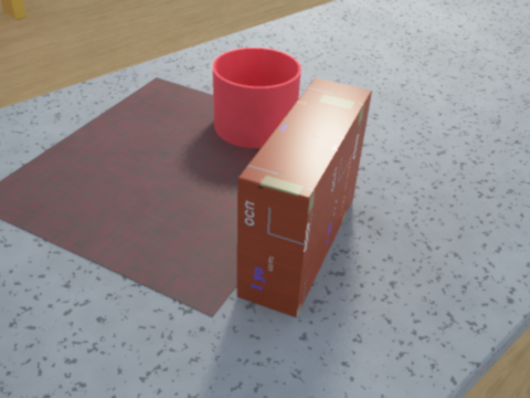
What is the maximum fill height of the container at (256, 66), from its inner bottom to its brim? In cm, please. 6.1 centimetres
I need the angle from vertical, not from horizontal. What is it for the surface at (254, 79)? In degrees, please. 1 degree
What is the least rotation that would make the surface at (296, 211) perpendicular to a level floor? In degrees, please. 0 degrees
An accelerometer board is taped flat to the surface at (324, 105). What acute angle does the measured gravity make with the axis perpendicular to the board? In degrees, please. 0 degrees
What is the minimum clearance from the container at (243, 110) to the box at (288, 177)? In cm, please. 6.6 centimetres
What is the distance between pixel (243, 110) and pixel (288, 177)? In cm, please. 20.1 centimetres
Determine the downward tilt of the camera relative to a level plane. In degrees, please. 39 degrees
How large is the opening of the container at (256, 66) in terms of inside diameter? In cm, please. 8.0 centimetres
